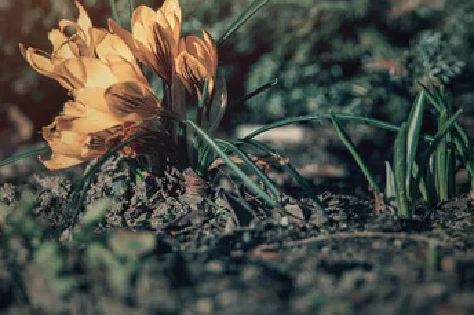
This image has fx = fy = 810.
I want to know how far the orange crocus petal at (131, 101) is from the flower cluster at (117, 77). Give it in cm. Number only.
1.1
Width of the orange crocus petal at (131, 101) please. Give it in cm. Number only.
1.6
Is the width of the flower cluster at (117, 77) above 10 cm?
no
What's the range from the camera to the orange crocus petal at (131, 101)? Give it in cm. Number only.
32.3
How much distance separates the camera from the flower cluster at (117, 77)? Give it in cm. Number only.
31.9
